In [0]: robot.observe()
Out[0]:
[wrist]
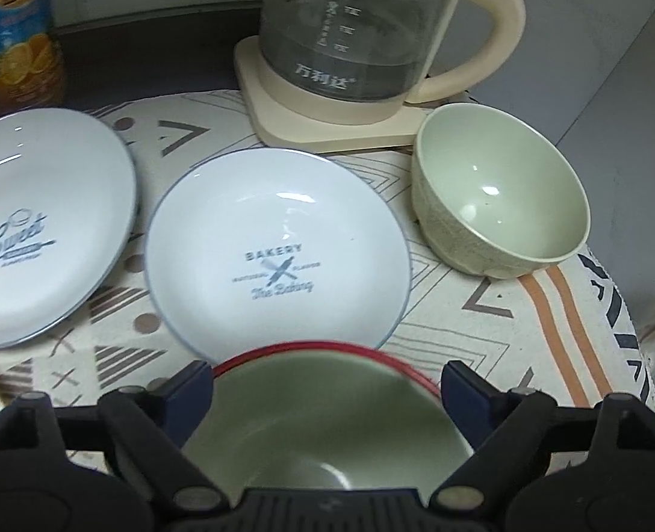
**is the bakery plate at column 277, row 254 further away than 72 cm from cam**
No

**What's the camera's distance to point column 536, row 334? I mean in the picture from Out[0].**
33.8 cm

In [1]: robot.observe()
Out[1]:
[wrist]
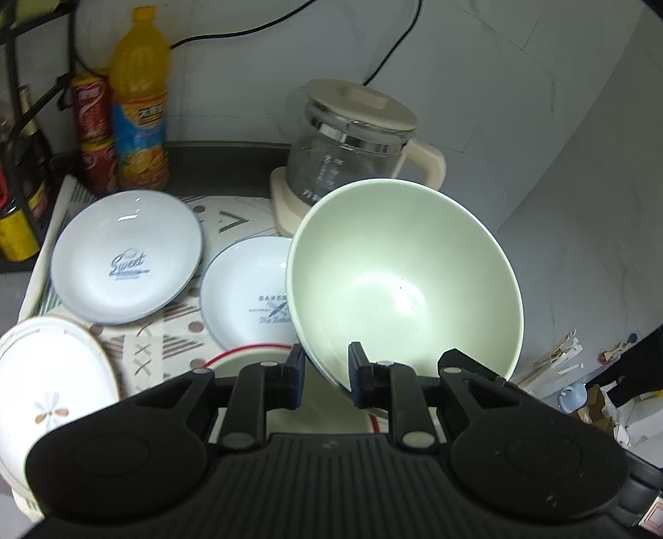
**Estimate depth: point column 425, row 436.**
6.1 cm

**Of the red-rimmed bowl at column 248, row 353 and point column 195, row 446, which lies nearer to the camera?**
Point column 195, row 446

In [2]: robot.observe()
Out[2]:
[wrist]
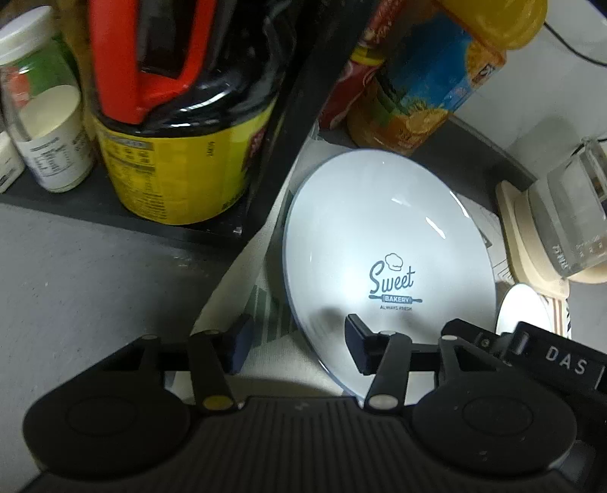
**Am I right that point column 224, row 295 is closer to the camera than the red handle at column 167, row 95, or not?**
No

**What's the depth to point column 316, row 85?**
7.2 cm

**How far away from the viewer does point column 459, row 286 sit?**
23.5 cm

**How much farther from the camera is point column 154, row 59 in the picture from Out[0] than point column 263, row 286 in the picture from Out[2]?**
20.1 cm

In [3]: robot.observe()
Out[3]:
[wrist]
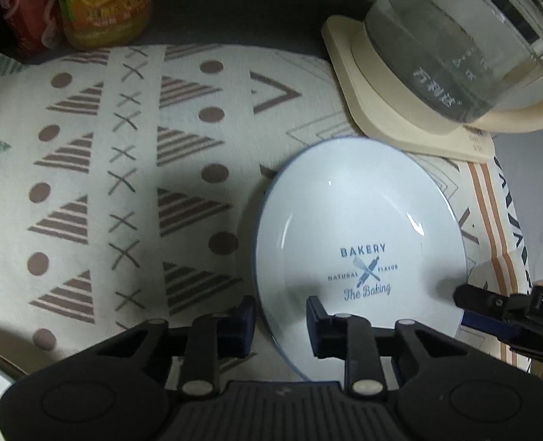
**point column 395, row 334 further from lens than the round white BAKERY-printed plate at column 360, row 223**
No

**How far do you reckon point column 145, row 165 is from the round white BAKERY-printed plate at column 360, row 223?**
15.9 cm

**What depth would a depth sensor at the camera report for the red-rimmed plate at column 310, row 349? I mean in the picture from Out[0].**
20.5 cm

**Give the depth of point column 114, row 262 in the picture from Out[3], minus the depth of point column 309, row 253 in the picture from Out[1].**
-2.8 cm

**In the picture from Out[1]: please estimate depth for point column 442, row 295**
21.8 cm

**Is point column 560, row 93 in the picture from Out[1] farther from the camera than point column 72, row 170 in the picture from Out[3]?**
Yes

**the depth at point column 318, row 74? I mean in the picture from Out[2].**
6.8 cm

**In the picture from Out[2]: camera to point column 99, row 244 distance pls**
16.2 cm

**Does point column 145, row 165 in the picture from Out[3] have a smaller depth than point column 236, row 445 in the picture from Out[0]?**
Yes

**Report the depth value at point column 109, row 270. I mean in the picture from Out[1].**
32.0 cm

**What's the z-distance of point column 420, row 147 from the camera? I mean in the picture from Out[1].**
36.6 cm

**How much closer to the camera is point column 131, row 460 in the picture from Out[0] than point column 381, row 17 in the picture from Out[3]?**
11.7 cm

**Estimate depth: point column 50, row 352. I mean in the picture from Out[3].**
12.5 cm

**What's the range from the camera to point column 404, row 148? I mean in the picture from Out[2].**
25.4 cm

